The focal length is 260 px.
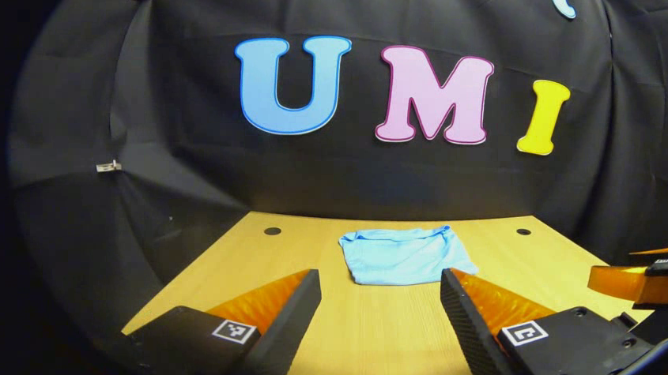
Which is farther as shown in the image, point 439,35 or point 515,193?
point 515,193

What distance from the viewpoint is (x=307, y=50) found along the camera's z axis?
0.615 metres

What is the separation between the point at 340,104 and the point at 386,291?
56.2 cm

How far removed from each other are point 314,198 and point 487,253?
0.569m

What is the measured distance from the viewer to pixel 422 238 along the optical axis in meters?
0.737

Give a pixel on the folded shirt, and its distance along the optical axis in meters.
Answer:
(404,256), 0.651 meters

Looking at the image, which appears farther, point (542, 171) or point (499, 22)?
point (542, 171)

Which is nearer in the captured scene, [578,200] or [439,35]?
[439,35]

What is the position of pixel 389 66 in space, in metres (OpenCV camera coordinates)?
(0.144, -0.383, 0.619)

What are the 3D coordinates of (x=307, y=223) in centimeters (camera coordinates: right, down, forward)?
(-9.5, 14.3, 86.6)

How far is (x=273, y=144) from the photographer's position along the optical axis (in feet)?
2.437

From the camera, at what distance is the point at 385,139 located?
69.7cm

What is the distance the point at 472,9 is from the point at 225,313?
924mm

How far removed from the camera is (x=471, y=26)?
534mm

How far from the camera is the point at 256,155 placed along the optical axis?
0.766 meters

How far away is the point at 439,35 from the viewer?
1.844ft

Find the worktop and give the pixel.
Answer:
(384, 352)

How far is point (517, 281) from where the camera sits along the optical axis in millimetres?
440

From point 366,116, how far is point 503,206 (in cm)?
60.9
